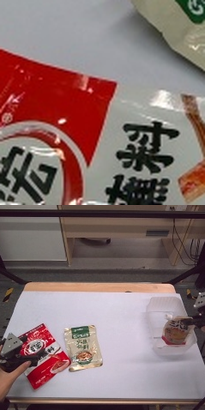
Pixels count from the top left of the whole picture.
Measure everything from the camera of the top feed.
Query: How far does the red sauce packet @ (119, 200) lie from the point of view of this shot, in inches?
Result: Maybe 6.8 inches.
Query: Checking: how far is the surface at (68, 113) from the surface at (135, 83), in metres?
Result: Around 0.044 metres, point to point.
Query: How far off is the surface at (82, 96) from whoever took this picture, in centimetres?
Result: I'd estimate 20.7 centimetres.
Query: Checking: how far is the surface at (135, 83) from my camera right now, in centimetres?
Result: It's about 21.8 centimetres away.
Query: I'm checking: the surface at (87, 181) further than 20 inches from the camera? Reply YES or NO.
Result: NO
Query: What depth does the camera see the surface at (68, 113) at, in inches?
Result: Close to 7.9 inches.
